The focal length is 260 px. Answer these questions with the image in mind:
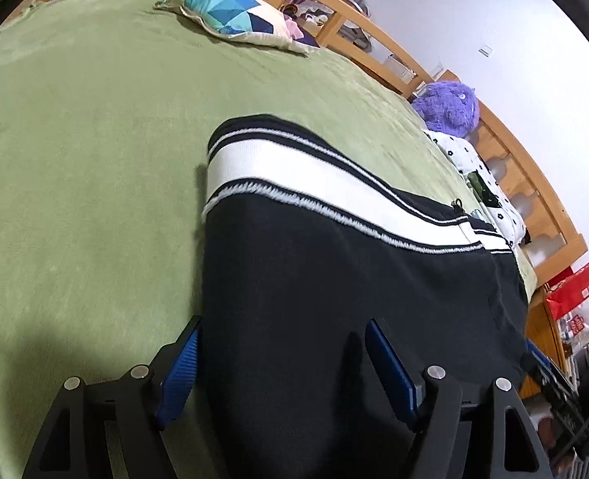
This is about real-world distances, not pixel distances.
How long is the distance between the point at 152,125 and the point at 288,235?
0.139 metres

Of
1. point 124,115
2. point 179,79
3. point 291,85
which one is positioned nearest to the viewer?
point 124,115

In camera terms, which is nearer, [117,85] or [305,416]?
[305,416]

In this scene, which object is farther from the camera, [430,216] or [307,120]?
[307,120]

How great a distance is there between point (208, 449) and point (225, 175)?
0.403 ft

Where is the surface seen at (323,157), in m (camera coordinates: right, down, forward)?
(0.018, -0.050, 0.151)

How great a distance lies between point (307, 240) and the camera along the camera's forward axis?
0.121 metres

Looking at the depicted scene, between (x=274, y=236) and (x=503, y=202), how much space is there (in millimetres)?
1247

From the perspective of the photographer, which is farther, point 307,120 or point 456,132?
point 456,132

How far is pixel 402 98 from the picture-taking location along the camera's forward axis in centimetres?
120.4

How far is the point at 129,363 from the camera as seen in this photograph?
0.249 feet

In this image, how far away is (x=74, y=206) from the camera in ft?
0.311

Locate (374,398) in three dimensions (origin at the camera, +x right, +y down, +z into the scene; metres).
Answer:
(0.038, 0.074, 0.099)

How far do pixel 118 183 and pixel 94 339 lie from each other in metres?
0.086

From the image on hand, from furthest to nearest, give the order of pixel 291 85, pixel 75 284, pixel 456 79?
pixel 456 79, pixel 291 85, pixel 75 284

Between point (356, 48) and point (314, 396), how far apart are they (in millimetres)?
1312

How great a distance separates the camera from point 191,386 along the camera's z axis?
7.7cm

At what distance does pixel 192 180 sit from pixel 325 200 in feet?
0.268

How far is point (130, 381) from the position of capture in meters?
0.058

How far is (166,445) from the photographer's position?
63mm

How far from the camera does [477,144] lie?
1125 millimetres

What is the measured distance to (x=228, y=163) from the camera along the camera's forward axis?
122 millimetres

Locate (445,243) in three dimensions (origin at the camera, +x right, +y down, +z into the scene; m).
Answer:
(0.149, 0.002, 0.222)
